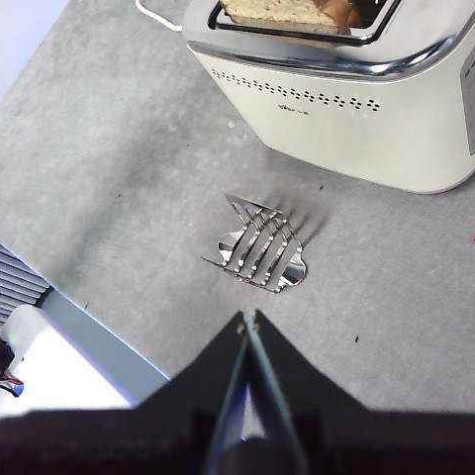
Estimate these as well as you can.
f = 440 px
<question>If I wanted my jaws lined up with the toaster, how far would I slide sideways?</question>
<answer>Right: 0.099 m.</answer>
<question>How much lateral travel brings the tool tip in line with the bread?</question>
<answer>Right: 0.037 m.</answer>
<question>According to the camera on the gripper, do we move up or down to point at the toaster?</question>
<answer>Up.</answer>
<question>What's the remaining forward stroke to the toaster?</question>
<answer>0.211 m.</answer>
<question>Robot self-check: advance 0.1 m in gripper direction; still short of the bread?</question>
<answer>Yes.</answer>
